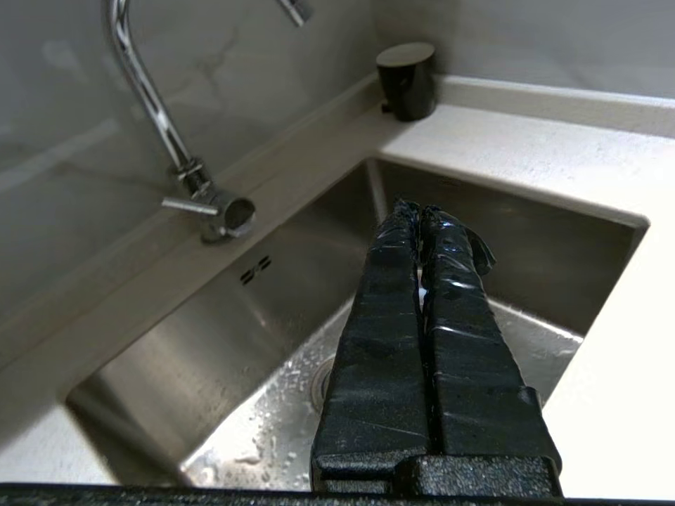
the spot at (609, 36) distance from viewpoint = 0.536 meters
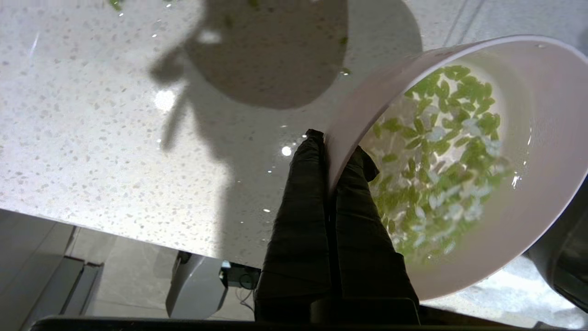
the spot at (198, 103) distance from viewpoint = 0.231 meters
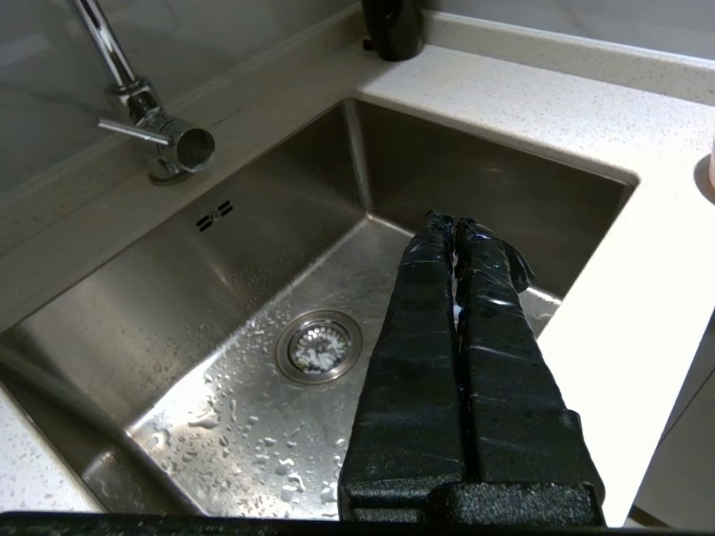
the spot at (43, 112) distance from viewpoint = 0.515 meters
